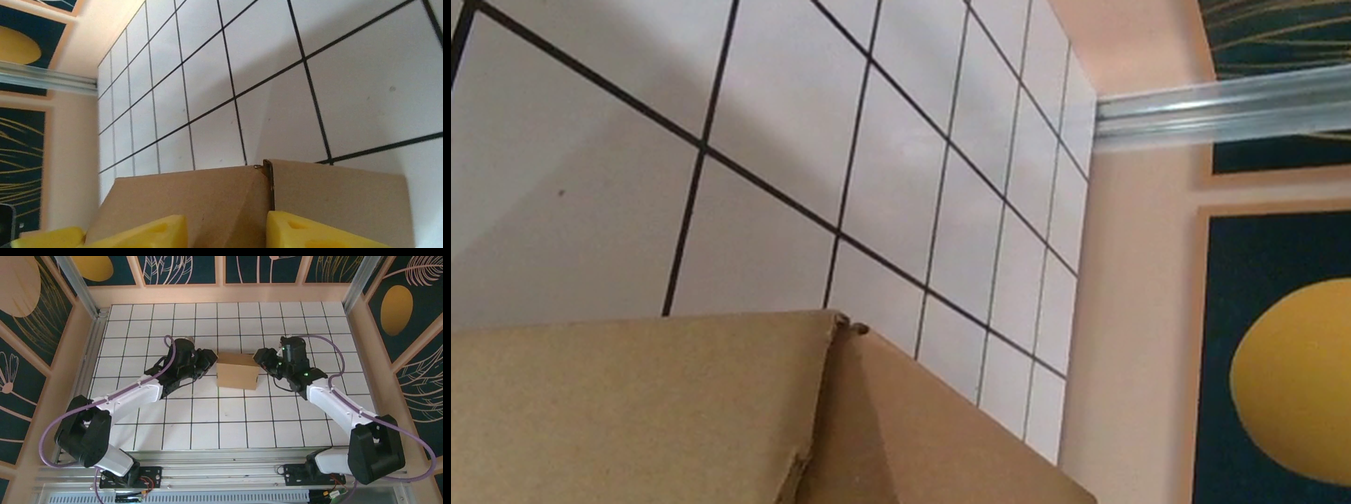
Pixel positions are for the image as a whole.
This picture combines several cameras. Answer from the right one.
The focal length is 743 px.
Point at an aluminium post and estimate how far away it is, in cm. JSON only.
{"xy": [1271, 107], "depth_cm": 68.2}
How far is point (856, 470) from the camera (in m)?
0.115
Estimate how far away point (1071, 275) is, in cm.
69.7
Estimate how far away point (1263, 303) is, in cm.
66.2
